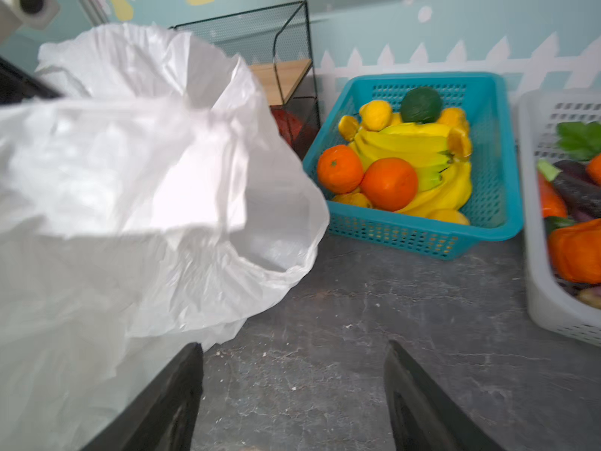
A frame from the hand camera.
Q: how far away is point 461,102 from the camera in this shot
(in millimeters)
A: 476 millimetres
Q: Depth of point 533,75 from the viewer (millimeters)?
A: 426 millimetres
Q: Can you tell how far point 539,279 is from the camera (millimeters)?
A: 229 millimetres
Q: From this vantage point, how far off is point 477,339 (millimeters)?
A: 302 millimetres
Q: Camera distance of point 411,255 (millimeters)?
A: 378 millimetres
